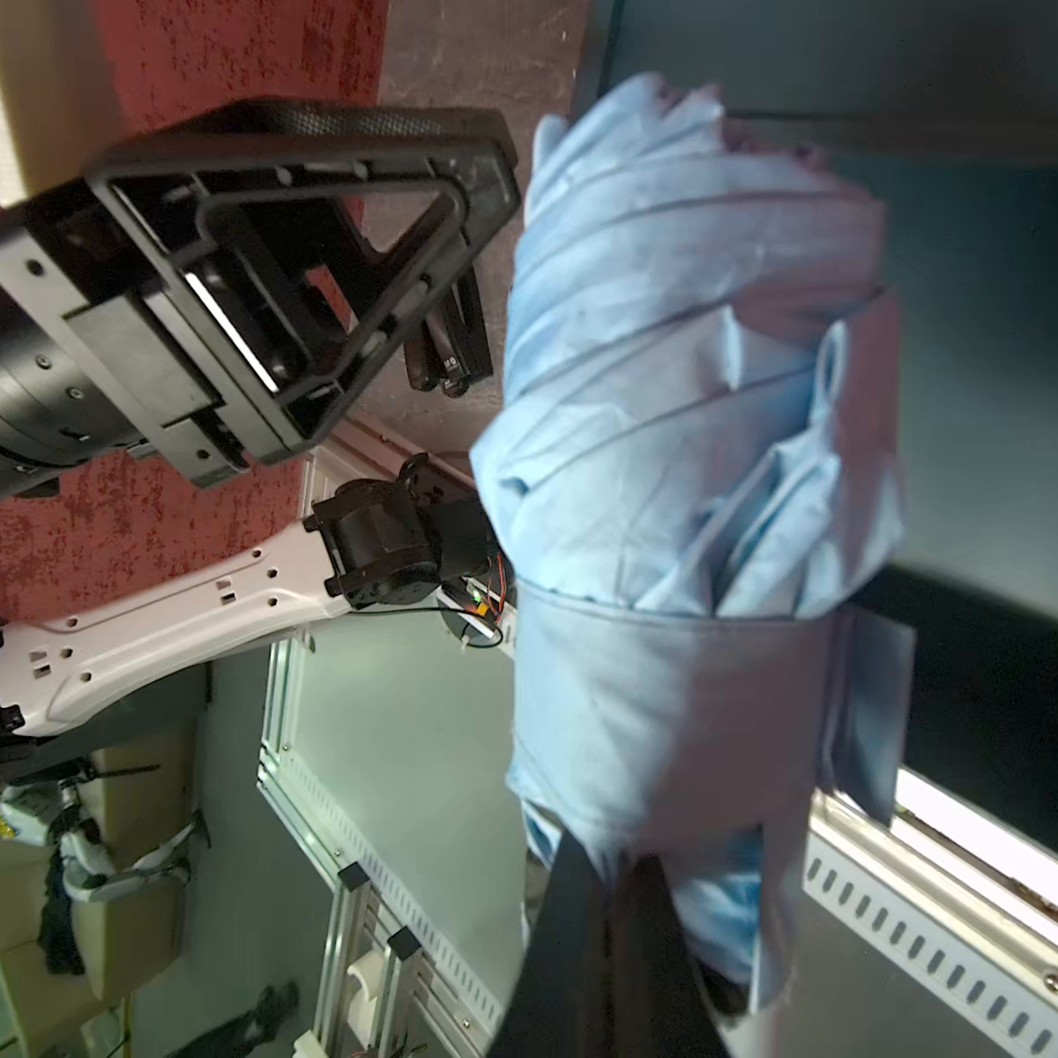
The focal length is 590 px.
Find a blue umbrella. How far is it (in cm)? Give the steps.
Position in the image: (687, 468)
Edges: (504, 548), (902, 531)
Span in pixels = √((902 - 504)² + (548 - 531)²) = 398 px
Actual span ≈ 5.6 cm
Distance = focal length · actual span / span in pixels = 590 · 5.6 / 398 = 8.3 cm
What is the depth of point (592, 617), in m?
0.080
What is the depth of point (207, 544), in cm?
67.6
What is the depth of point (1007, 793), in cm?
15.4
